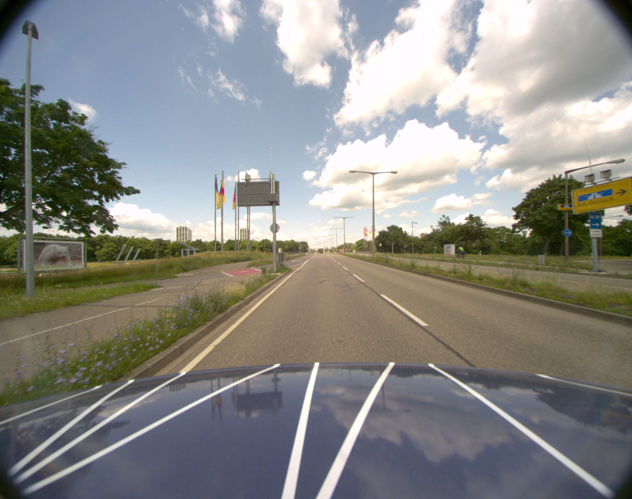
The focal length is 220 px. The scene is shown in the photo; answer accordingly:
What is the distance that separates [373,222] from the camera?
25917 mm

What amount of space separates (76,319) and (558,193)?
5501 centimetres

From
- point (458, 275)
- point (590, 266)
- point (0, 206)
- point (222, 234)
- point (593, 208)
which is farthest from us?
point (222, 234)

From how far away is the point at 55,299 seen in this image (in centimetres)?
658

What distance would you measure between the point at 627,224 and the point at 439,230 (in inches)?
2051

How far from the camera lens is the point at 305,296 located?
313 inches

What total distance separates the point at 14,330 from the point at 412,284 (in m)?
11.4

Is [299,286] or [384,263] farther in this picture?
[384,263]

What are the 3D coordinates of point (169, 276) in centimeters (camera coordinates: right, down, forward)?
(-1151, 192, 1731)

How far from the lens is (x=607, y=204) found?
1157 centimetres

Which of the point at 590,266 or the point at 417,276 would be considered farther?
the point at 590,266

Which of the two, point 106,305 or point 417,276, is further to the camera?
point 417,276

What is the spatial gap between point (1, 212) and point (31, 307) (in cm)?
1825

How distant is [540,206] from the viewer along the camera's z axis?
123 ft

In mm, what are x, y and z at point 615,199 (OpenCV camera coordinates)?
(15222, -2653, 11325)

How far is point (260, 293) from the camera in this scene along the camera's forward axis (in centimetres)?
816

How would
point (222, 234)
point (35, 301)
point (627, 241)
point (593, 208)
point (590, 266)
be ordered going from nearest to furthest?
point (35, 301)
point (593, 208)
point (590, 266)
point (222, 234)
point (627, 241)

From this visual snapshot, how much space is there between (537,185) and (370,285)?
50171 millimetres

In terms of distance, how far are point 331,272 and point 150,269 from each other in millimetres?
16720

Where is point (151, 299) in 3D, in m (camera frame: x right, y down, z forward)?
(-5.62, 1.60, 7.49)

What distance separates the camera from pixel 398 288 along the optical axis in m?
8.82

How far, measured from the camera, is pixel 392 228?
7608 cm

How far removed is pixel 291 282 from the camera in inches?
456
